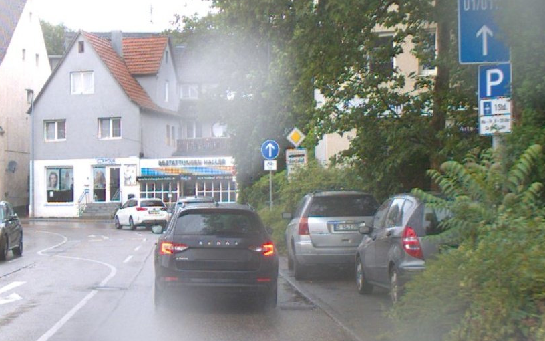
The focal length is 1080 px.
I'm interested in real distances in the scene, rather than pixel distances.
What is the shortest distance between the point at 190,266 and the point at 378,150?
1367 cm

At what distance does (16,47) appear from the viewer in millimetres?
74406

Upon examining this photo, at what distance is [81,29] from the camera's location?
229ft

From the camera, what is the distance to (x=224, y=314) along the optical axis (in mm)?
14296

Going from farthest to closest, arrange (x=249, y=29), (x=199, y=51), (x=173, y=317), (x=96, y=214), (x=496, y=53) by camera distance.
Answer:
(x=96, y=214) > (x=199, y=51) > (x=249, y=29) > (x=173, y=317) > (x=496, y=53)

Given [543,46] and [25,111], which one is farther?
[25,111]

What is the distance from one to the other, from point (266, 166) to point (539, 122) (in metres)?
24.9

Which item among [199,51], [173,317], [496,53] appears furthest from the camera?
[199,51]

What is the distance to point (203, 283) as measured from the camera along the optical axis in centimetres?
1433

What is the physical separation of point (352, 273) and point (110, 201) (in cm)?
4884

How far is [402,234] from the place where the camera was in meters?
12.9

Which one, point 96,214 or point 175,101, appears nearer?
point 96,214

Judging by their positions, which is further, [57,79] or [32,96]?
[32,96]

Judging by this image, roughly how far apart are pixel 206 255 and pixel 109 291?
164 inches

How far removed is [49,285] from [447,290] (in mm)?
11413

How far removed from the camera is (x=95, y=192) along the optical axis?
69.5m

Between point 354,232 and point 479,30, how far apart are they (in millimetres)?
8485

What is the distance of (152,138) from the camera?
71.1 meters

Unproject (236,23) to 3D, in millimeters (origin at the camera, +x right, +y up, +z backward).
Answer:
(-653, 2531, -19484)

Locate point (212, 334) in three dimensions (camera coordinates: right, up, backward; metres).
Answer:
(-0.68, -1.77, -12.13)

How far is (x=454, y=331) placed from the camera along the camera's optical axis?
914 cm

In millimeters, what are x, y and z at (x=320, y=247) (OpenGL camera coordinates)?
(928, -1395, -20756)

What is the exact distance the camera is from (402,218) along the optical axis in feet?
42.5
